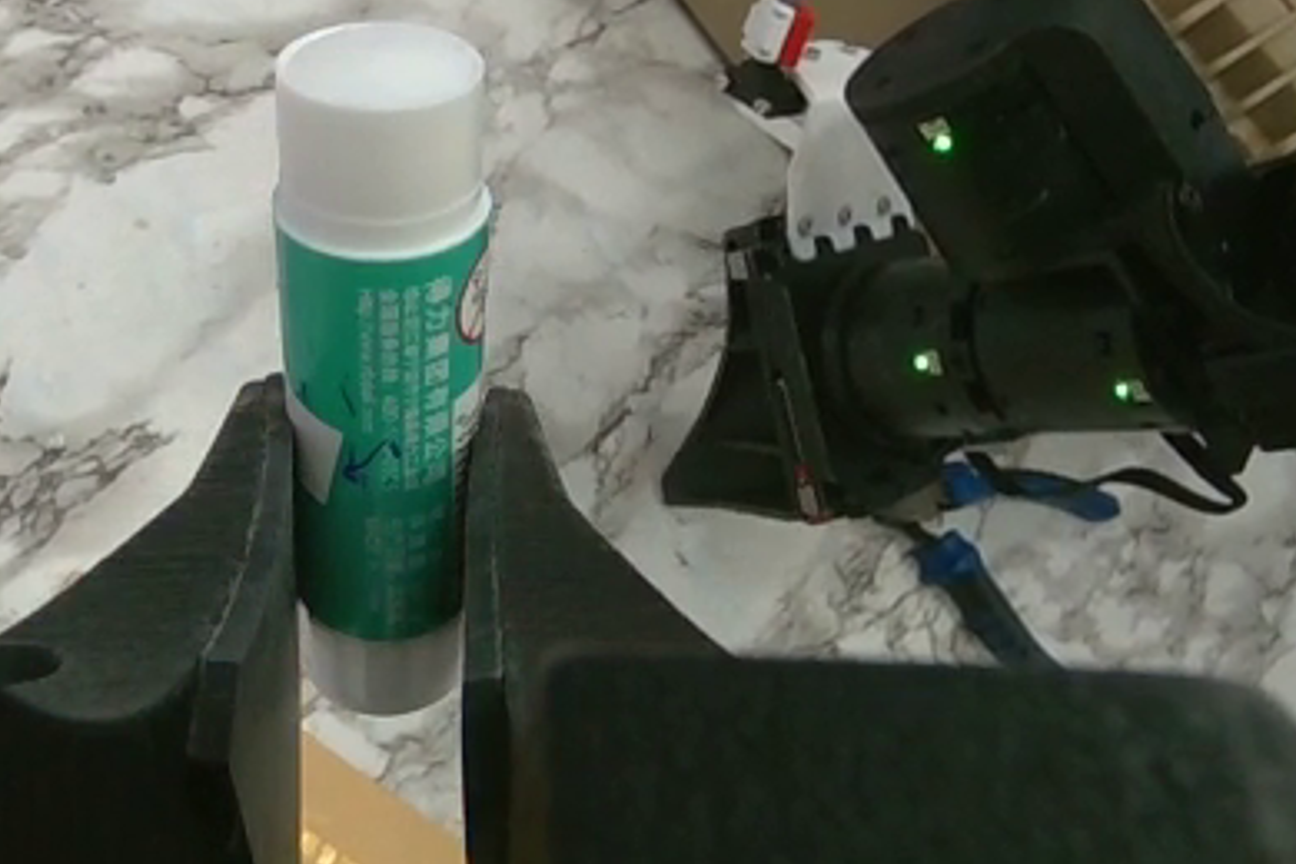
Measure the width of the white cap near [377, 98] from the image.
Around 1.7 cm.
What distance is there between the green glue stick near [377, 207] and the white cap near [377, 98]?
Around 0.9 cm.
